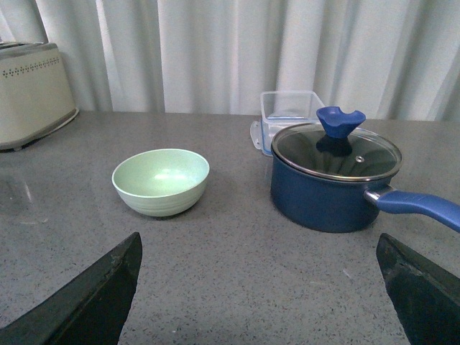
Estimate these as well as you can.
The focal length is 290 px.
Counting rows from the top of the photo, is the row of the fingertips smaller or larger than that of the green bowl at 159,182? larger
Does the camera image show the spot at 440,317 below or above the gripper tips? below
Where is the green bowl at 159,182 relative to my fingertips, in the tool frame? 0.123m left / 0.170m down / 0.315m forward
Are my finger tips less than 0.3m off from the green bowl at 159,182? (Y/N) N
